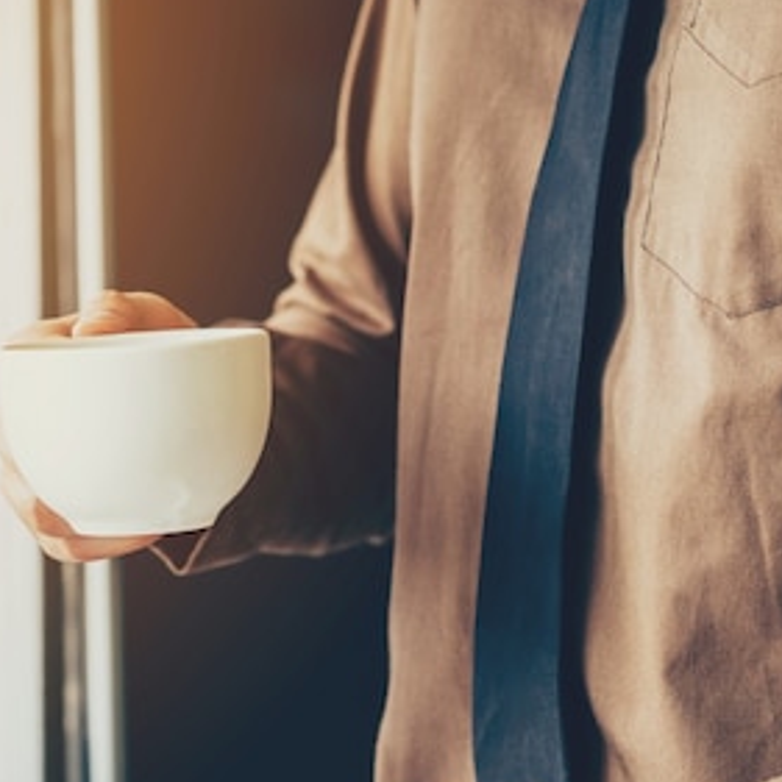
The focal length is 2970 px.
max dimension of the cup rim located at (132, 338)	9.8 centimetres
